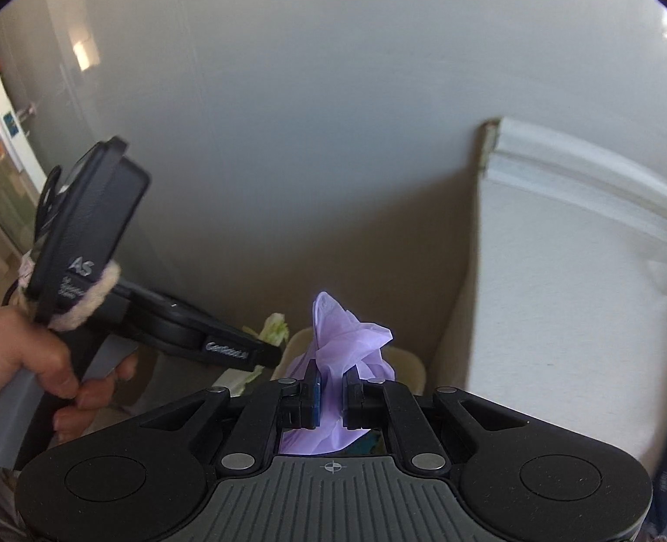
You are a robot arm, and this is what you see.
| distance between the surface at (x=520, y=202) and the surface at (x=574, y=126) | 10.8 cm |
| the crumpled purple glove range from camera | 12.9 cm |
